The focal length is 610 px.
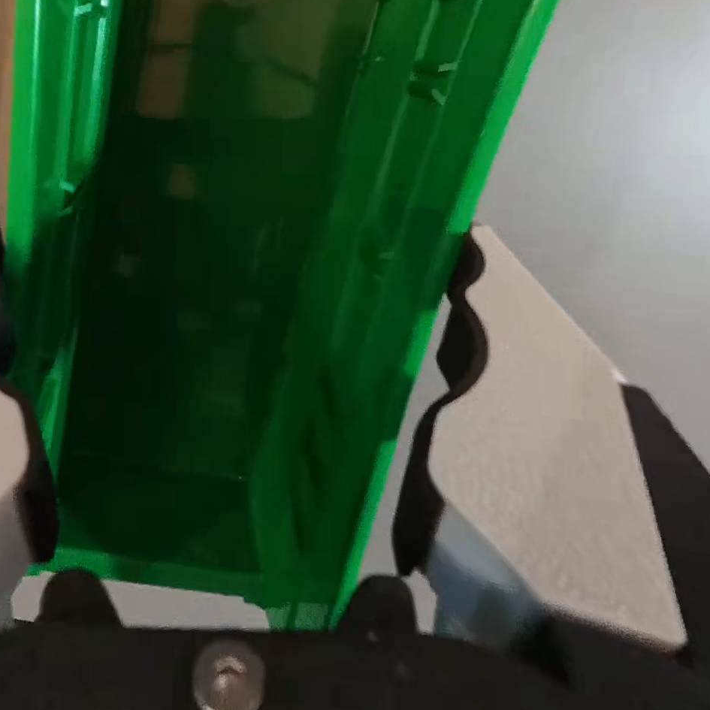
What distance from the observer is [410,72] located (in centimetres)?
15.4

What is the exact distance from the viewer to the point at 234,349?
227mm

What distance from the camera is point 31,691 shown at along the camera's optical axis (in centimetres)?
4.9

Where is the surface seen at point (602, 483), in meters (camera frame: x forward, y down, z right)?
(0.081, 0.014, 0.027)

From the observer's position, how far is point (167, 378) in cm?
22.6

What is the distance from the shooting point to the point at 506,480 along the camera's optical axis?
0.259 ft

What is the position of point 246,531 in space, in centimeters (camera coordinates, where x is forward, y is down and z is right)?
(23.6, 6.5, -4.3)

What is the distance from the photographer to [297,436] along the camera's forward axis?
0.686 ft

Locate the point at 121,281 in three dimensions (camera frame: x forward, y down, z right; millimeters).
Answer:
(204, -26, -84)

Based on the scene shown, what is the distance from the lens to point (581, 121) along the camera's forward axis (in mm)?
227

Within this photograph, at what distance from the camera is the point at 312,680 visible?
55 millimetres

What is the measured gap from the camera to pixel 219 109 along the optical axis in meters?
0.185
